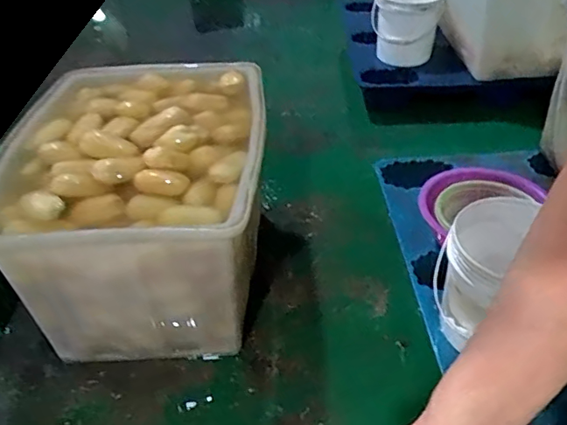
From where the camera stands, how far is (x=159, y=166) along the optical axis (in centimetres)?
125.4

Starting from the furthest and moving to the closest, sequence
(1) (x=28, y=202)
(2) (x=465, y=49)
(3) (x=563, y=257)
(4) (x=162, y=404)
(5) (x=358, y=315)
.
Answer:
1. (2) (x=465, y=49)
2. (5) (x=358, y=315)
3. (4) (x=162, y=404)
4. (1) (x=28, y=202)
5. (3) (x=563, y=257)

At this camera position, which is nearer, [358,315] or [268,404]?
[268,404]

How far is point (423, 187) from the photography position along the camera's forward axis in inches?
57.54

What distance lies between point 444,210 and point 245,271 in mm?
577

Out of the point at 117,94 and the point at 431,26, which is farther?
the point at 431,26

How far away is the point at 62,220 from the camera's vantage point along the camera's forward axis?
113.0 cm

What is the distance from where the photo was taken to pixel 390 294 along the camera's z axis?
1.517 metres

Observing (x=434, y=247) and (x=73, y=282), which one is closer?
(x=73, y=282)

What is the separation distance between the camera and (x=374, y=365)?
1.380 meters

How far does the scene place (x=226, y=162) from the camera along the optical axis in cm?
126.0

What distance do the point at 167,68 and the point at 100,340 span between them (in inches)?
31.02

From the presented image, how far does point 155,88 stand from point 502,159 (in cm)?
112.1

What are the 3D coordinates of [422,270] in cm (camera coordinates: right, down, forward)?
(35.6, 14.9, 138.3)

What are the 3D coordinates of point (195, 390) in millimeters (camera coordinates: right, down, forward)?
(-214, 435, 1328)

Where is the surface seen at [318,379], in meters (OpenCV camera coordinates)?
(0.087, 0.418, 1.357)

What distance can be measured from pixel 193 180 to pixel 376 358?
65.2cm

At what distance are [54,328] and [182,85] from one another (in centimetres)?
75.1

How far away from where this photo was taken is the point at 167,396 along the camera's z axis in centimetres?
132.0

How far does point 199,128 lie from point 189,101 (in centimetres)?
19.0

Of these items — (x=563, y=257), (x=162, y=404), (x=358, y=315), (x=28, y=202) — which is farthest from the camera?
(x=358, y=315)

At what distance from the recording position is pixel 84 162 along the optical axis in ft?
4.382

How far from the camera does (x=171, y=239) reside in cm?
108.2
